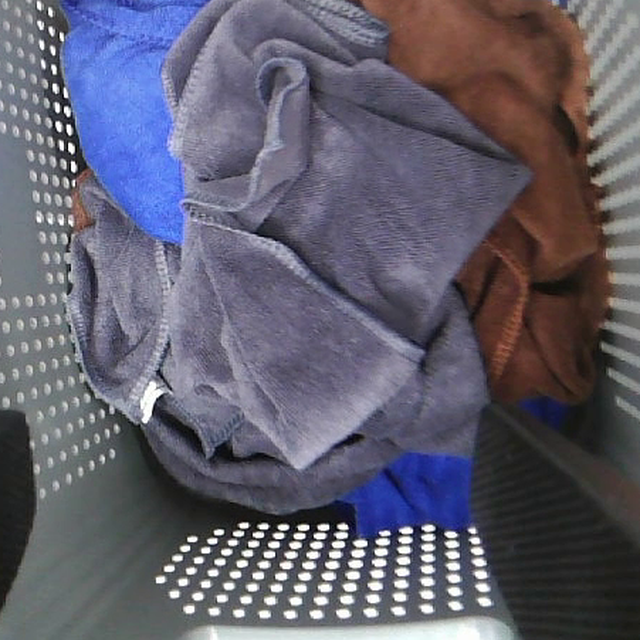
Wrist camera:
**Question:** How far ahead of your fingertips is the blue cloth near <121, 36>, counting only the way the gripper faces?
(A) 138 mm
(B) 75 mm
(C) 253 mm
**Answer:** (C)

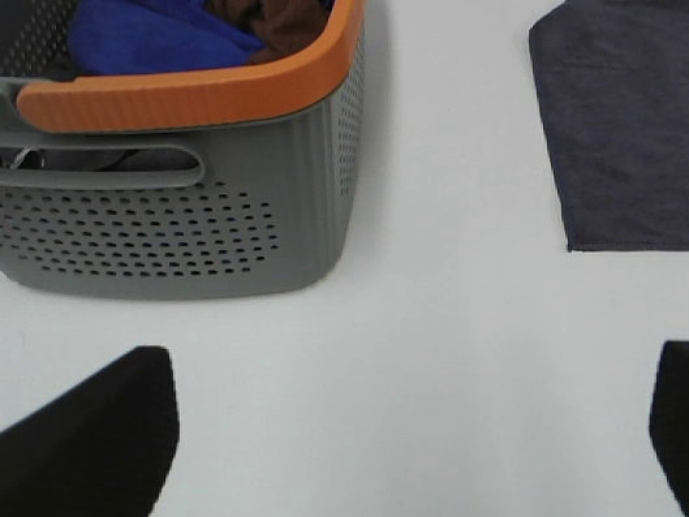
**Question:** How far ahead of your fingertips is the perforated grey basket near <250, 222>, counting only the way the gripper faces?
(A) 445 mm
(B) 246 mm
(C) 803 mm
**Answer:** (B)

